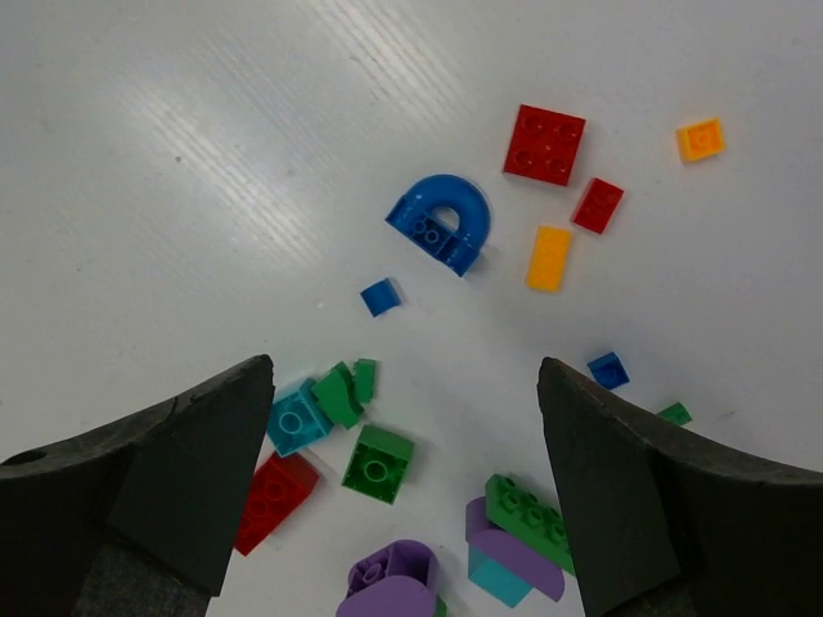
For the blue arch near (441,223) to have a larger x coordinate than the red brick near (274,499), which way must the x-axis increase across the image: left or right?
right
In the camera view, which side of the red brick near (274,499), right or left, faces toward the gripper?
right
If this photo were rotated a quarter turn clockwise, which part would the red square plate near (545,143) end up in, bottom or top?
bottom
